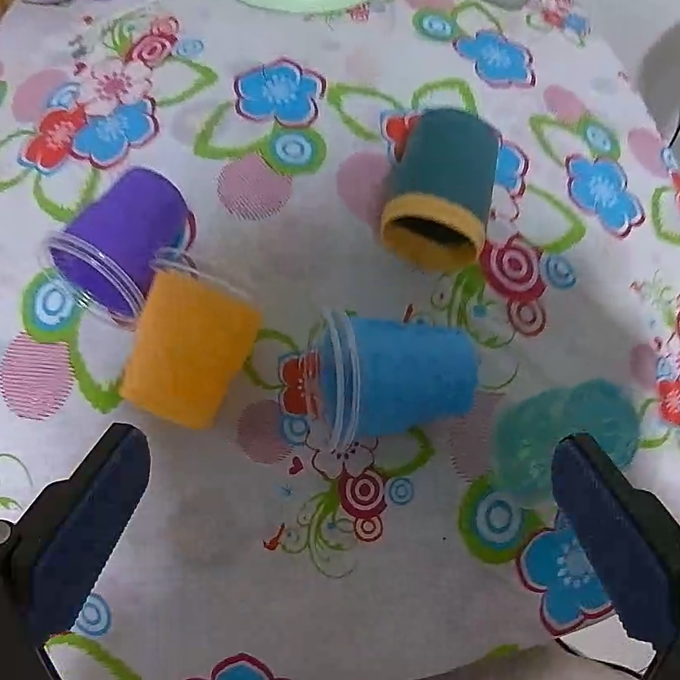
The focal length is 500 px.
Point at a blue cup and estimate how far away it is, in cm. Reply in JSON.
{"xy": [384, 379], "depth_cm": 23.6}
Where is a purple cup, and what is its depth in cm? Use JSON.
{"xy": [108, 246], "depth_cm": 25.0}
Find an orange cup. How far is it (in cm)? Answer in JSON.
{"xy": [199, 323], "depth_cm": 24.5}
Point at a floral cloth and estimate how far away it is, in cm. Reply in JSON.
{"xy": [276, 562], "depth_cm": 24.9}
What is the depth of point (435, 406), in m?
0.253
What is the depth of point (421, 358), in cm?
24.9
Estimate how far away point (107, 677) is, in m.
0.202
